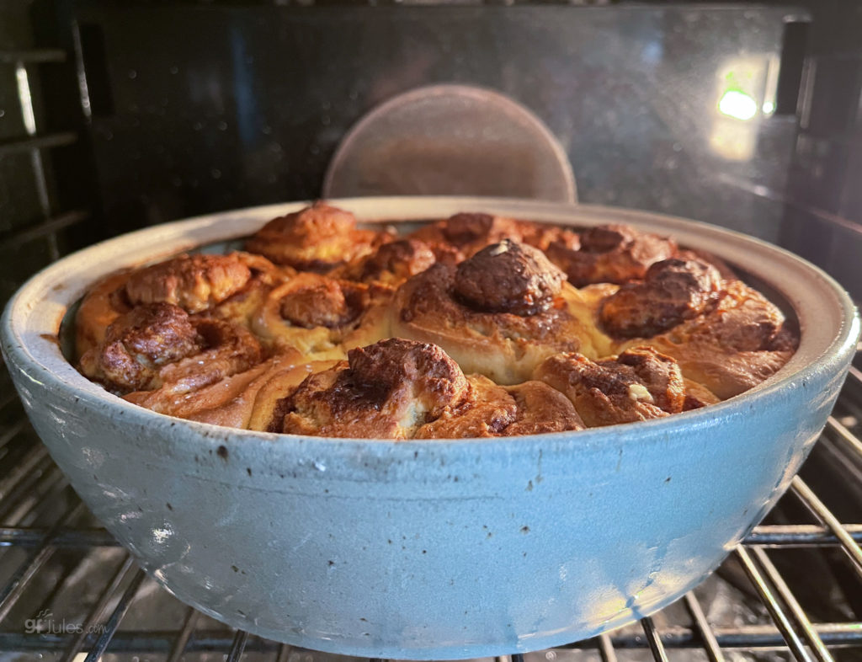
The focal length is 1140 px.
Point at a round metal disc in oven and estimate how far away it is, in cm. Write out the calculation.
Location: (451, 148)
Edges: (338, 146), (565, 152)
Size in the image = sqrt((565 - 338)^2 + (152 - 146)^2) = 227 px
True size: about 16.3 cm
Distance = focal length * true size / size in the image = 1140 * 16.3 / 227 = 81.9 cm
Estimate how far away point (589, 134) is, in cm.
84.3
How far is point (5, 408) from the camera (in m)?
0.686
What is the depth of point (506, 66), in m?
0.823
